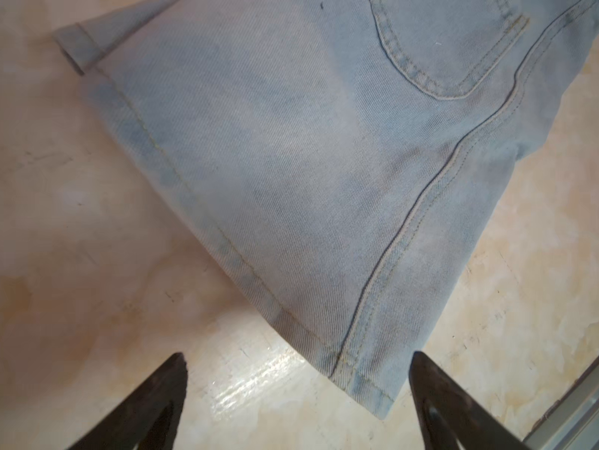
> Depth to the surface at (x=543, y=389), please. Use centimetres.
22.1 centimetres from the camera.
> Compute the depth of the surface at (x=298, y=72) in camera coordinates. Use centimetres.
Looks like 14.0 centimetres.
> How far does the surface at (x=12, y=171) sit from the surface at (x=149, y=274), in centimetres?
~8.2 centimetres
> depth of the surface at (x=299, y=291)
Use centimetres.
The depth is 14.5 centimetres.
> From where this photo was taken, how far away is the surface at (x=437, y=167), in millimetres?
The camera is 172 millimetres from the surface at (x=437, y=167).
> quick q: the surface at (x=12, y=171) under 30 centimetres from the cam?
Yes.
